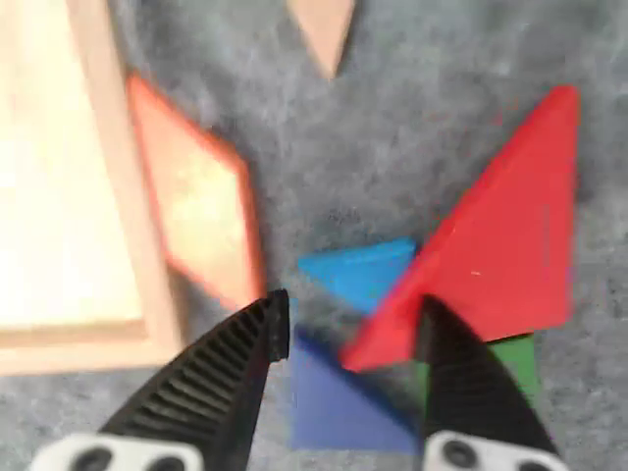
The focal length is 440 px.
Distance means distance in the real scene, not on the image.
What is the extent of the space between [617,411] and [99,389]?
17.8 centimetres

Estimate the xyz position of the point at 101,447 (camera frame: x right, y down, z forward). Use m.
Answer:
(-0.034, 0.035, 0.072)

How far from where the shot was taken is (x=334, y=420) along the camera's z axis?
14.5 centimetres

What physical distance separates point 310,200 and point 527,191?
5.7cm

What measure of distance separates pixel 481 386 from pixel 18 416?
0.164 metres

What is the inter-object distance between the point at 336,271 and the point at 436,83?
57 millimetres

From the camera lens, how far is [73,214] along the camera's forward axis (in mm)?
129

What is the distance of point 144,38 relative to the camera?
112 millimetres

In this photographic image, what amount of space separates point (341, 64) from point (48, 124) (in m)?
0.079

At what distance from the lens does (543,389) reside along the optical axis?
148mm

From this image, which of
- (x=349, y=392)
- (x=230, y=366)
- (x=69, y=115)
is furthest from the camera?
(x=349, y=392)

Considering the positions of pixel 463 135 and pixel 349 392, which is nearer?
pixel 463 135

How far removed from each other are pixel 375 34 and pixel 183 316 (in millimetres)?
97

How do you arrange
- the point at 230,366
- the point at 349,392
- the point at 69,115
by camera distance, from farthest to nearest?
the point at 349,392
the point at 69,115
the point at 230,366

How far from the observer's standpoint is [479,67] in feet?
0.368

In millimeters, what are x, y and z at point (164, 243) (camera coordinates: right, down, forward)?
(-41, 4, 126)

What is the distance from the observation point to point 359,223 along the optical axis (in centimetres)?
13.0

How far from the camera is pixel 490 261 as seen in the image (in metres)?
0.121

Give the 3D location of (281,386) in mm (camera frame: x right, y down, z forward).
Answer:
(-10, 53, 152)

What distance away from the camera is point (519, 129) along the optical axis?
0.115 metres

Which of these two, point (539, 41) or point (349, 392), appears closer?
point (539, 41)

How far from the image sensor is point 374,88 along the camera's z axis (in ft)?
0.378
